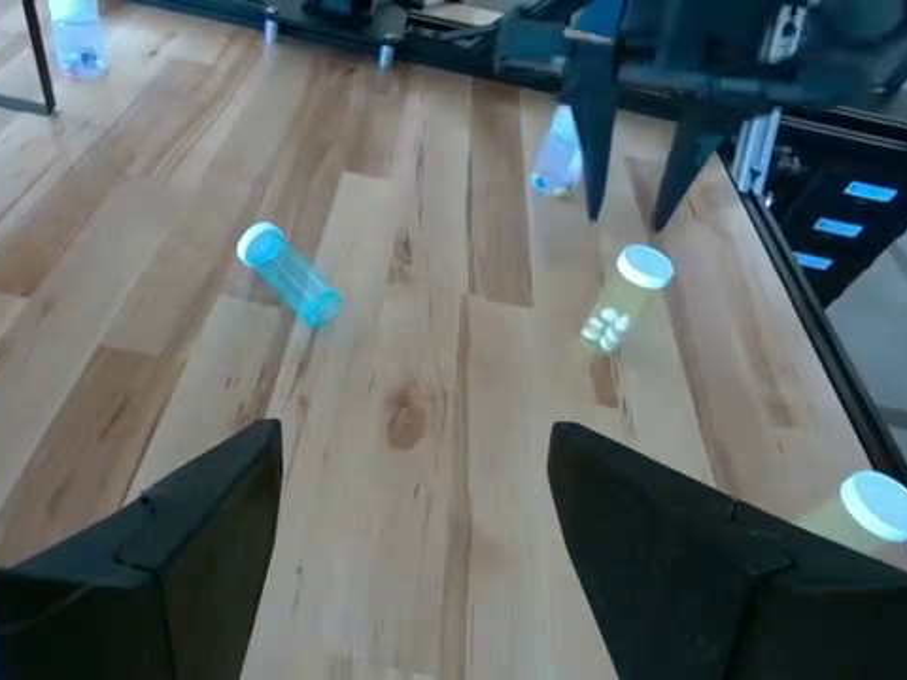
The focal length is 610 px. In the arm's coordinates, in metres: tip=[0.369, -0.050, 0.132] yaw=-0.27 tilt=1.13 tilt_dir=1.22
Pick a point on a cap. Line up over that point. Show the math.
Cap: at (883, 507)
Where the gripper would land: below the image
Gap right in the image: about 0.198 m
Gap up in the image: about 0.052 m
Image right, in the arm's axes = (cos(yaw), sin(yaw)) = (cos(-0.27), sin(-0.27)) = (0.964, -0.267)
Image up, in the arm's axes = (-sin(yaw), cos(yaw)) = (0.267, 0.964)
Move = gap right * image right + gap up * image up = 0.198 * (0.964, -0.267) + 0.052 * (0.267, 0.964) = (0.205, -0.003) m
New position = tip + move = (0.369, -0.050) + (0.205, -0.003) = (0.574, -0.053) m
Distance to move = sqrt(0.205^2 + (-0.003)^2) = 0.205 m
Lined up before moving (within 0.02 m)? 0.205 >= 0.02, so no
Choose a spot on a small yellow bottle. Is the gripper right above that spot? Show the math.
Small yellow bottle: at (643, 272)
Where the gripper would land: below the image
Gap right in the image: about 0.140 m
Gap up in the image: about 0.176 m
Image right, in the arm's axes = (cos(yaw), sin(yaw)) = (cos(-0.27), sin(-0.27)) = (0.964, -0.267)
Image up, in the arm's axes = (-sin(yaw), cos(yaw)) = (0.267, 0.964)
Move = gap right * image right + gap up * image up = 0.140 * (0.964, -0.267) + 0.176 * (0.267, 0.964) = (0.182, 0.132) m
New position = tip + move = (0.369, -0.050) + (0.182, 0.132) = (0.551, 0.082) m
Distance to move = sqrt(0.182^2 + 0.132^2) = 0.225 m
Lined up (within 0.02 m)? 0.225 >= 0.02, so no
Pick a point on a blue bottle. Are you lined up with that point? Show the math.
Blue bottle: at (269, 255)
Where the gripper would land: below the image
Gap right in the image: about -0.048 m
Gap up in the image: about 0.206 m
Image right, in the arm's axes = (cos(yaw), sin(yaw)) = (cos(-0.27), sin(-0.27)) = (0.964, -0.267)
Image up, in the arm's axes = (-sin(yaw), cos(yaw)) = (0.267, 0.964)
Move = gap right * image right + gap up * image up = -0.048 * (0.964, -0.267) + 0.206 * (0.267, 0.964) = (0.009, 0.211) m
New position = tip + move = (0.369, -0.050) + (0.009, 0.211) = (0.378, 0.161) m
Distance to move = sqrt(0.009^2 + 0.211^2) = 0.211 m
Lined up (within 0.02 m)? 0.211 >= 0.02, so no
